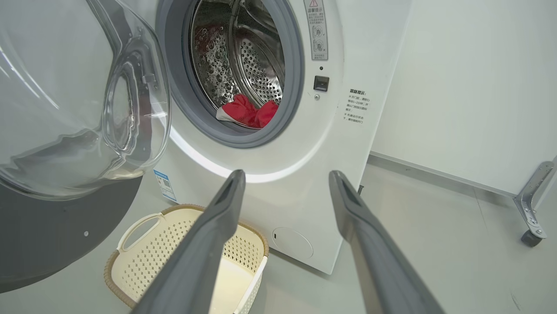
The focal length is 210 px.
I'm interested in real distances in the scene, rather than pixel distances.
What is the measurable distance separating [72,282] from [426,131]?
3.698ft

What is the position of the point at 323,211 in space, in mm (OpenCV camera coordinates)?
(88, 104, 404)

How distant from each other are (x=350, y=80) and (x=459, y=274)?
615 millimetres

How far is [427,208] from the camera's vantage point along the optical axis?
28.83 inches

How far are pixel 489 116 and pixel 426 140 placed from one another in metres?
0.19

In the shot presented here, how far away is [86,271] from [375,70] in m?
0.73

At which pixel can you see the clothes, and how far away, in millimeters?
(248,111), 502 millimeters

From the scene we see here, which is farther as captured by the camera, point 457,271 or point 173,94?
point 457,271

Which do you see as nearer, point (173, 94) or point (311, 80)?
point (311, 80)

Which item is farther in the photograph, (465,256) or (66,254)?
(465,256)

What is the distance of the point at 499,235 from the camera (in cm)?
64.5

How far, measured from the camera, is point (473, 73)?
621mm

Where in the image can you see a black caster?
(528,237)

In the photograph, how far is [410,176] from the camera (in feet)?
2.91

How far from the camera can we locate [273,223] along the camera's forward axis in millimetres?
489

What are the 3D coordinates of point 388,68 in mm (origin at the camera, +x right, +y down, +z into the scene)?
(132, -105, 252)

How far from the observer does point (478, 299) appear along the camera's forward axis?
1.576 feet

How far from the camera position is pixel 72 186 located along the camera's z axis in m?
0.24

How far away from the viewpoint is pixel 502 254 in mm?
586
